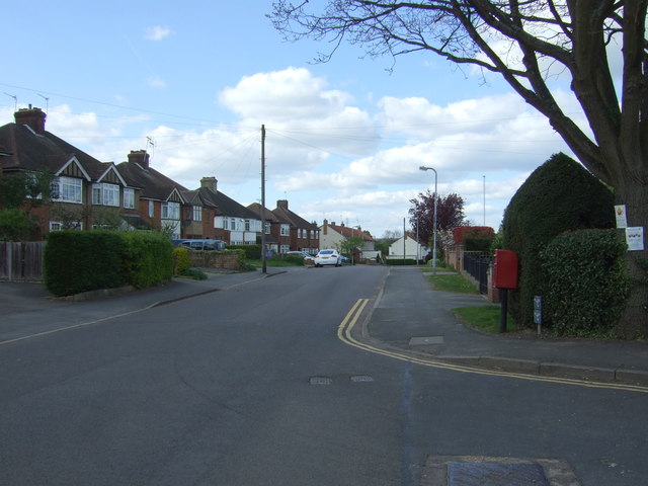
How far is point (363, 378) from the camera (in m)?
7.922
